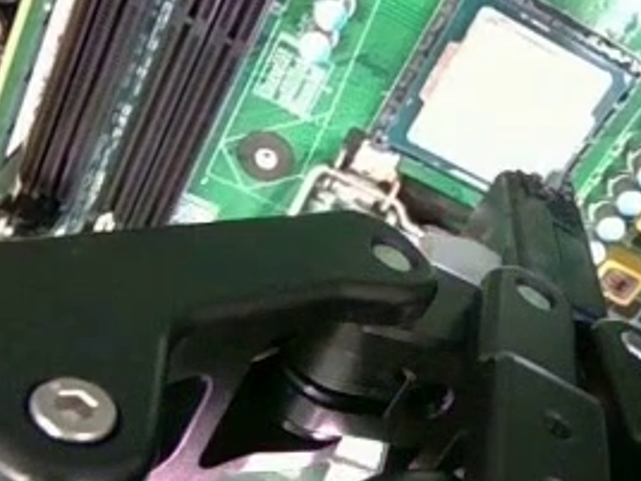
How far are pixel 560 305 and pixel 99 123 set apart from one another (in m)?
0.117

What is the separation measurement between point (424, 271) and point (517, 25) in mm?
85

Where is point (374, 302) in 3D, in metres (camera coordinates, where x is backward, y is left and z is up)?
(-0.107, -0.006, -0.007)

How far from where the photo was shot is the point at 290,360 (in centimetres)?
11.2

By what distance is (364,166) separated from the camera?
8.12 inches

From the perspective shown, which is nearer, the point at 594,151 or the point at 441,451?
the point at 441,451

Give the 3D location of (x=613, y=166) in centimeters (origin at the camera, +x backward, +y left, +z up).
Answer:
(-19.9, -6.3, 1.6)

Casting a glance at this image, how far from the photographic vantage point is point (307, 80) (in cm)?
19.9

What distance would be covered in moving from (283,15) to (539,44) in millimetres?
51

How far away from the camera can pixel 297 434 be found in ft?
0.363

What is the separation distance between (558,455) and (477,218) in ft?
0.256

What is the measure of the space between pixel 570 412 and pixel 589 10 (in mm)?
113

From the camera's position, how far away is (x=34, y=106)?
0.625 ft

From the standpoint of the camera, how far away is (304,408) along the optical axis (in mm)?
111

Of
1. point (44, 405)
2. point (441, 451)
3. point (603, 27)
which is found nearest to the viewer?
point (44, 405)

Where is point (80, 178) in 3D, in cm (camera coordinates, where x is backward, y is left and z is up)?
(-21.2, 5.0, 1.3)

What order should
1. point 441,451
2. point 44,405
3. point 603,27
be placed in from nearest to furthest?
point 44,405 < point 441,451 < point 603,27

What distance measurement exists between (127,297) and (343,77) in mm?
118

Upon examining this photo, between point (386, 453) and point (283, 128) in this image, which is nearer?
point (386, 453)

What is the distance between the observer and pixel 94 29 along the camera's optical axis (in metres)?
0.192

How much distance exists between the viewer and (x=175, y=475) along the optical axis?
100 mm

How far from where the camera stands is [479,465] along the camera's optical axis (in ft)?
0.269

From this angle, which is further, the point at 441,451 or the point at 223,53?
the point at 223,53
